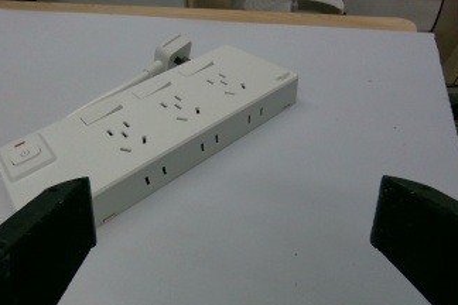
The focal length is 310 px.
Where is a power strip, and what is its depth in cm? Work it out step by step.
Position in the image: (132, 141)
Edges: (12, 203), (290, 72)
Apparent size = sqrt((290 - 12)^2 + (203 - 72)^2) = 307 px
Actual size ≈ 20.8 cm
Distance = focal length * actual size / apparent size = 310 * 20.8 / 307 = 21.0 cm
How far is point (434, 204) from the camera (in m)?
0.07
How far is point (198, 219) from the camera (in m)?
0.18
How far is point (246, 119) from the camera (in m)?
0.22
